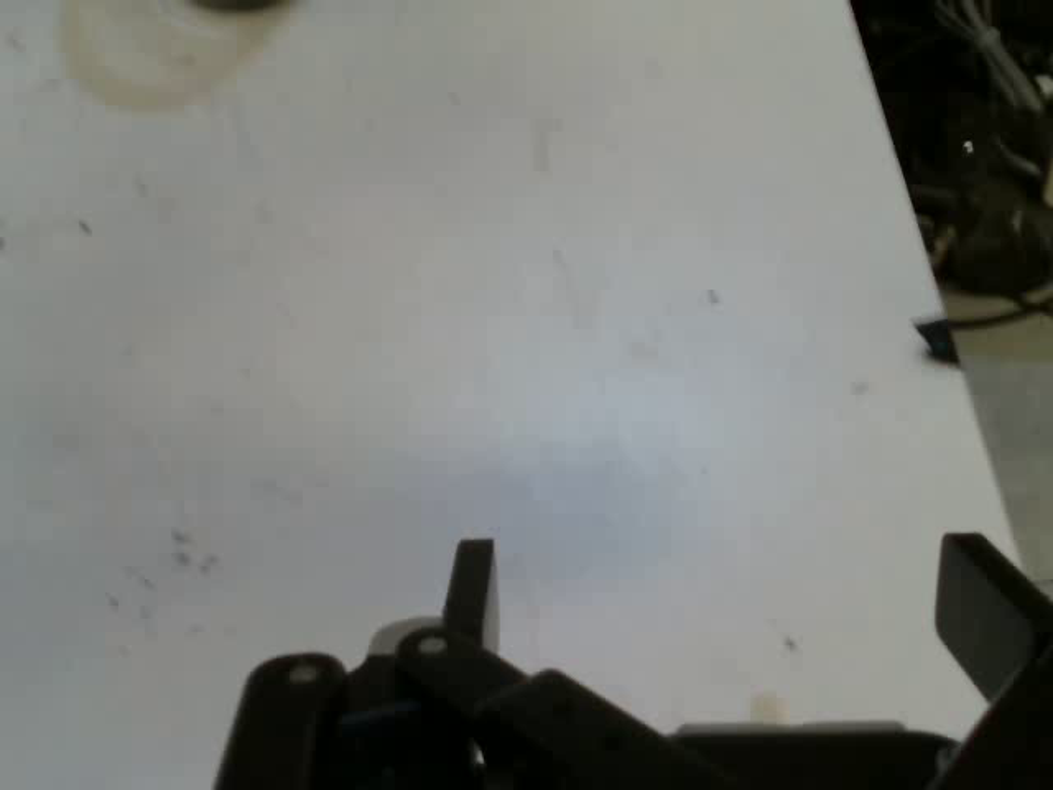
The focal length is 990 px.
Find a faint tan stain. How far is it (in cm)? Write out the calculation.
Pixel: (147, 56)
Opposite edges: (63, 55), (252, 55)
Size in pixels = 252 − 63 = 189 px
Real size ≈ 6.4 cm
Depth = focal length × real size ÷ size in pixels = 990 × 6.4 ÷ 189 = 33.5 cm
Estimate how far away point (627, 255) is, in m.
0.32
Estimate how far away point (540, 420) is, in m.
0.31
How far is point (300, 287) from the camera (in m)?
0.32
